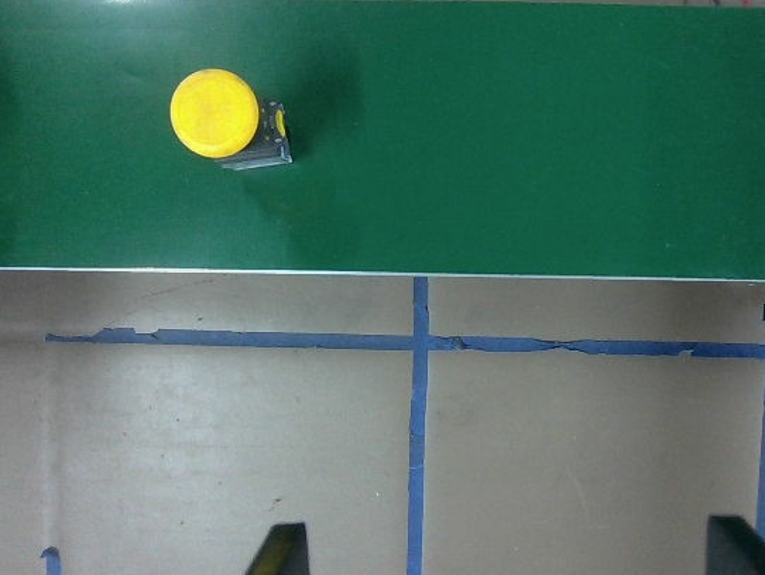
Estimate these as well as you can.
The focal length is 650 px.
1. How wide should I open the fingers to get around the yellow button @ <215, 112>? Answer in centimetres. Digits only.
4.0
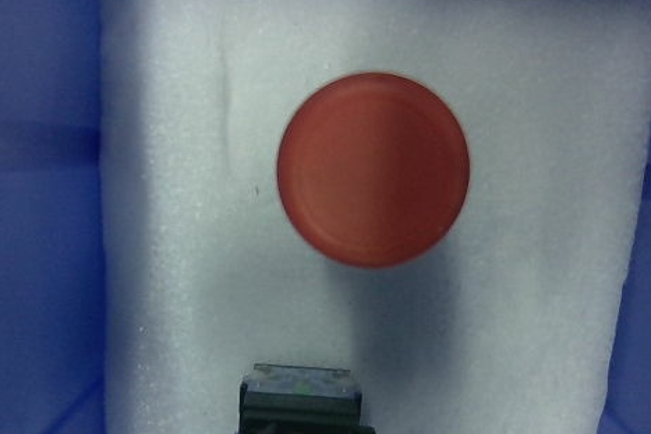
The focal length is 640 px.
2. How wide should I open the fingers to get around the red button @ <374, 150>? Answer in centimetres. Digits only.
3.7
